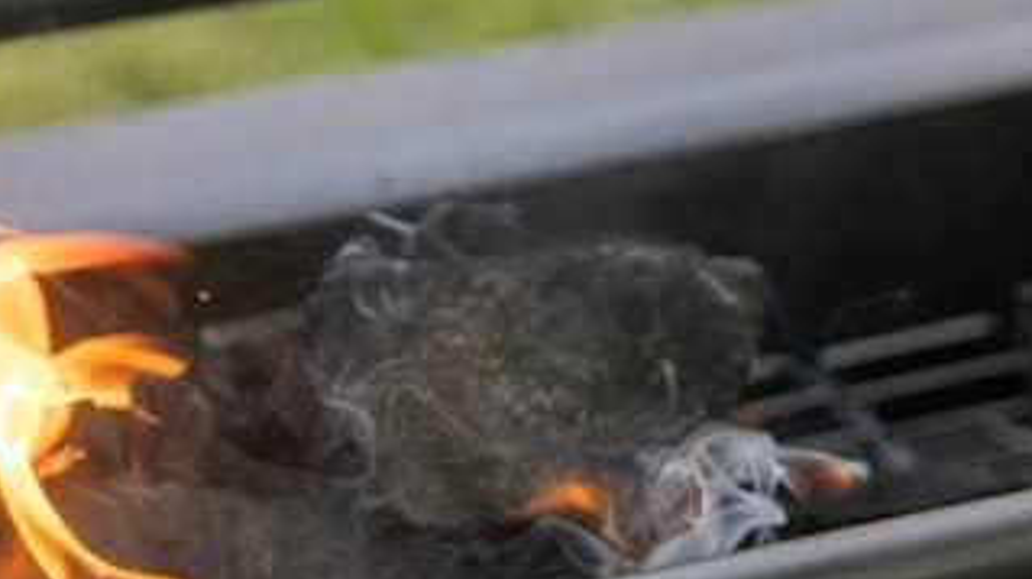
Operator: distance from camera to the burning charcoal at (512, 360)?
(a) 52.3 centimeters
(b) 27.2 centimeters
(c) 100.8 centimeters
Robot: c
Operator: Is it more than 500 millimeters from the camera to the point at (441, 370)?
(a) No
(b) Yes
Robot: b
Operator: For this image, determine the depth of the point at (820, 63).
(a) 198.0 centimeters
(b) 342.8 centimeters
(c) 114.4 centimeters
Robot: c
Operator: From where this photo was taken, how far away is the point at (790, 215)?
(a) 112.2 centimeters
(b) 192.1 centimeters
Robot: a
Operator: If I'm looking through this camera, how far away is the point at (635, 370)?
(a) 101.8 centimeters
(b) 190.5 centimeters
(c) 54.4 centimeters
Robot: a
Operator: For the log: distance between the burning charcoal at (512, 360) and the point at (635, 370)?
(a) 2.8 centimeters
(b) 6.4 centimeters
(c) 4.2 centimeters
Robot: a
